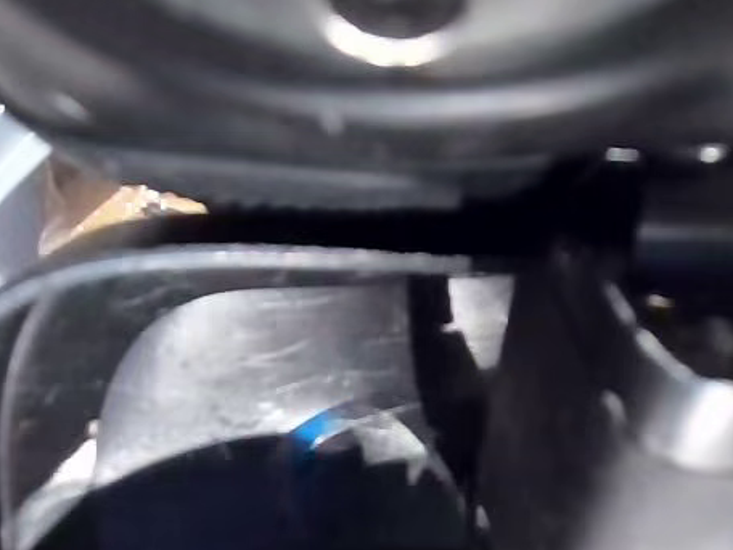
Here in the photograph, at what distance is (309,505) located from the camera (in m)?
0.119

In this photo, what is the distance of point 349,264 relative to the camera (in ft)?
0.236

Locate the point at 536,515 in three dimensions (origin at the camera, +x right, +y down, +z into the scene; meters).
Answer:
(0.022, 0.031, 0.058)

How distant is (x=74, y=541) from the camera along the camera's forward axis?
0.353 ft

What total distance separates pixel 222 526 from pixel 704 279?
12.0cm

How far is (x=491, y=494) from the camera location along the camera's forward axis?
71mm

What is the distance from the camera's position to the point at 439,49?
0.042m

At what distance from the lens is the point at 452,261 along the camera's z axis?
7.0 centimetres

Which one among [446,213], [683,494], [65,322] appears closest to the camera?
[683,494]

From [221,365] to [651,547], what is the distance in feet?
0.333

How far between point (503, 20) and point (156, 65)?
0.032m

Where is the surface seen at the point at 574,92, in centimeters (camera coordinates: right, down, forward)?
(1.8, -1.6, 4.3)

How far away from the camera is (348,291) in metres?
0.121

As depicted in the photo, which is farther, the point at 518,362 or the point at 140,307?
the point at 140,307

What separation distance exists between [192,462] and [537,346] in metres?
0.102

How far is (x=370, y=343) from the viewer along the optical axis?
12.2 centimetres

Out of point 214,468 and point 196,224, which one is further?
point 214,468

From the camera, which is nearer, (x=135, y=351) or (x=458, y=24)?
(x=458, y=24)

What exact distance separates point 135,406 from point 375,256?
0.086 meters

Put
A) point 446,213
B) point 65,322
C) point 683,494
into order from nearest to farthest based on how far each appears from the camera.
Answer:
1. point 683,494
2. point 446,213
3. point 65,322

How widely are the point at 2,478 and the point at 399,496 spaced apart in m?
0.086

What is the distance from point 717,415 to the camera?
3.6 cm

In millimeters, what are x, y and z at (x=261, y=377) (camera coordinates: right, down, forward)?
(-27, 26, 123)
